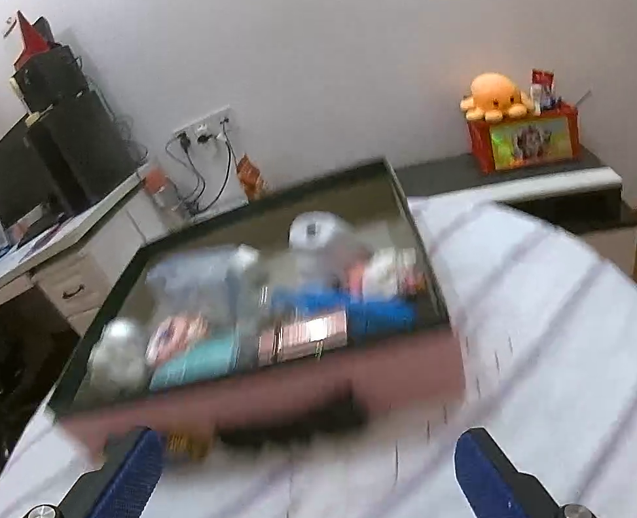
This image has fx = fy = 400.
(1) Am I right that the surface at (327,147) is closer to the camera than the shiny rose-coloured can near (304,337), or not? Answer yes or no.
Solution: No
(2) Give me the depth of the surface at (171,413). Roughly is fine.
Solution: ~0.22 m
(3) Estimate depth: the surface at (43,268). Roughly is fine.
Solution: ~1.08 m
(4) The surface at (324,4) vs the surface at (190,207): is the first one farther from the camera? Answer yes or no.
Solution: No
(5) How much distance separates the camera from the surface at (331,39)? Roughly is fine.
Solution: ~1.15 m
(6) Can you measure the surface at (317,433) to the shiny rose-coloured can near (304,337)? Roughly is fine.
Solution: ~0.06 m
